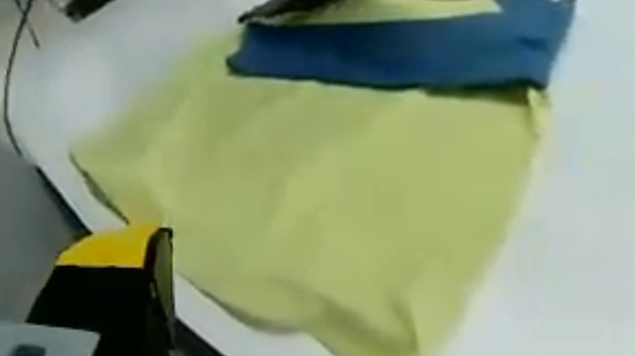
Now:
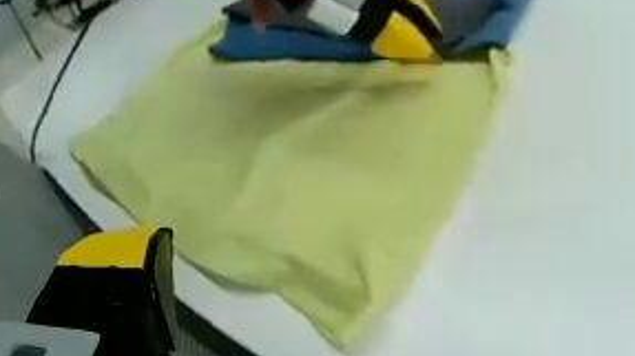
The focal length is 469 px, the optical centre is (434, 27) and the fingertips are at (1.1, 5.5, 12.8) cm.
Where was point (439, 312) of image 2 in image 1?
out of view
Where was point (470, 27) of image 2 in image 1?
[504, 63]
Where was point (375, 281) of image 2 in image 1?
[421, 331]
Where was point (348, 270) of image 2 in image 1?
[391, 317]
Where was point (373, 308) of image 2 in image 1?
out of view
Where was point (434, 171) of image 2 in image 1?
[475, 214]
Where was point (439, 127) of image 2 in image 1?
[477, 167]
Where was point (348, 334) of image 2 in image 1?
out of view
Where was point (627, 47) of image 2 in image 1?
out of view
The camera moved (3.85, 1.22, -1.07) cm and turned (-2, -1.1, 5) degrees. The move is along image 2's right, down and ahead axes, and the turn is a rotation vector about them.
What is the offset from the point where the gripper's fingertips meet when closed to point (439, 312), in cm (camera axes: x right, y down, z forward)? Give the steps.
Match in image 1: out of view, so can't triangulate
Depth by eye ≈ 19.3 cm
Right of the camera ≈ 0.2 cm
Down from the camera ≈ 13.6 cm
From the fingertips = (right, down, depth) - fingertips = (0.2, 13.6, 19.3) - (1.1, 5.5, 12.8) = (-0.9, 8.1, 6.5) cm
Would the fingertips close on that exact spot? no
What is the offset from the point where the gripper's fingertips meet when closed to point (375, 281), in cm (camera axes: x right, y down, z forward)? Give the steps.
Match in image 1: (421, 331)
Lens distortion: too large to triangulate
Depth by eye ≈ 20.6 cm
Right of the camera ≈ -3.0 cm
Down from the camera ≈ 12.6 cm
From the fingertips = (right, down, depth) - fingertips = (-3.0, 12.6, 20.6) - (1.1, 5.5, 12.8) = (-4.1, 7.1, 7.8) cm
Would the fingertips close on that exact spot? no
